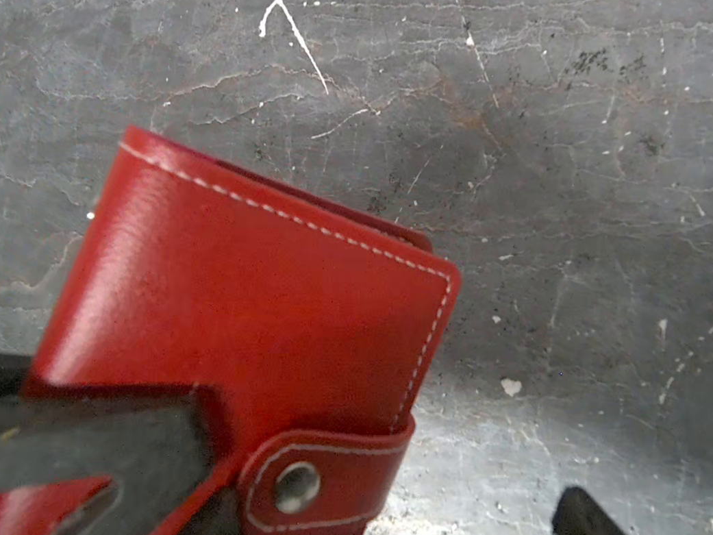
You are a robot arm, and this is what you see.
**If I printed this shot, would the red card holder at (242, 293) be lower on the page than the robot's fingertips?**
No.

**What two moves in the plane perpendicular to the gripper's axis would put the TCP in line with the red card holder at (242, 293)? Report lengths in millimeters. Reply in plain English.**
Aligning the claw with the red card holder at (242, 293) in gripper coordinates takes 29 millimetres left and 41 millimetres up.

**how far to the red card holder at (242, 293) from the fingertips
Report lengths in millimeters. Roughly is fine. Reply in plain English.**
Straight-line range from the fingertips to the red card holder: 52 millimetres.

